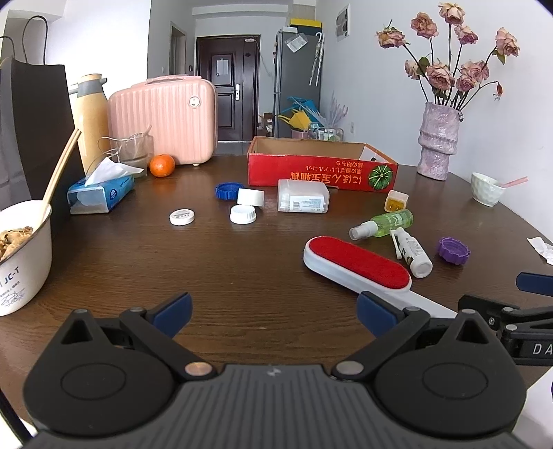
In this image, is the spot at pixel 386,168 over 40 inches away from the camera? Answer: no
How much distance separates the camera from the chopstick at pixel 60,166? [inches] Reply in plain English. Answer: Maybe 9.9 inches.
Determine whether the brush at pixel 356,264 is positioned at a distance of less than 20 inches from the camera. Answer: yes
Tell me the distance from the viewpoint to the tissue pack at pixel 100,192. [inches] Reply in plain English. Answer: Around 15.0 inches.
Next, the distance between the spot at pixel 404,179 and the pink case at pixel 162,116. [inches] Reply in plain English. Answer: Somewhere around 26.0 inches.
